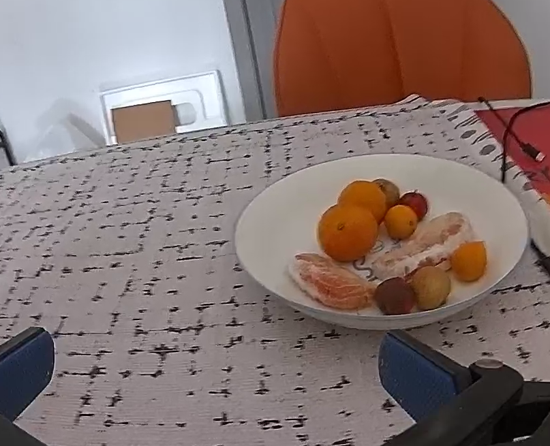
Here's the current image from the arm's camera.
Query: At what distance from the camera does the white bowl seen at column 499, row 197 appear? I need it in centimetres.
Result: Roughly 34.9 centimetres
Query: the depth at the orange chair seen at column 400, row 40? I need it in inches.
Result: Roughly 34.2 inches
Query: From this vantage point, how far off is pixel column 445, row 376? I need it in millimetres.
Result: Roughly 99 millimetres
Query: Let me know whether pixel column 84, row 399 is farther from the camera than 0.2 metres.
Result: Yep
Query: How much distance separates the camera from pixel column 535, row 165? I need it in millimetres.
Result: Roughly 464 millimetres
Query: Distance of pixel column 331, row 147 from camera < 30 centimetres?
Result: Nope
